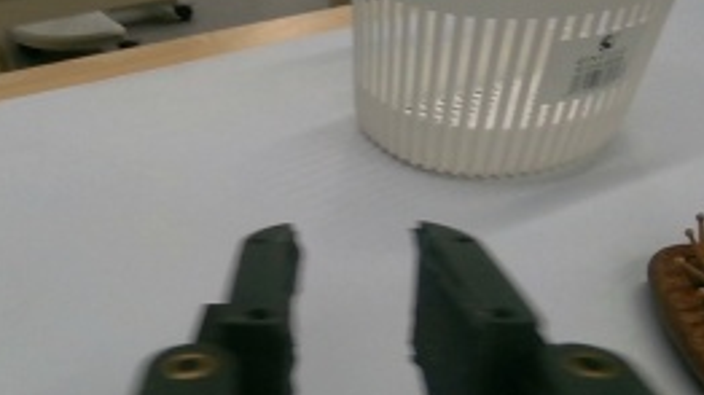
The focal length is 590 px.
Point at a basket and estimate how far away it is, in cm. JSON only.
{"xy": [514, 4], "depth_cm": 22.6}
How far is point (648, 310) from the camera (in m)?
0.223
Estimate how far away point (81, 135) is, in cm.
33.6
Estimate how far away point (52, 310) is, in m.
0.234
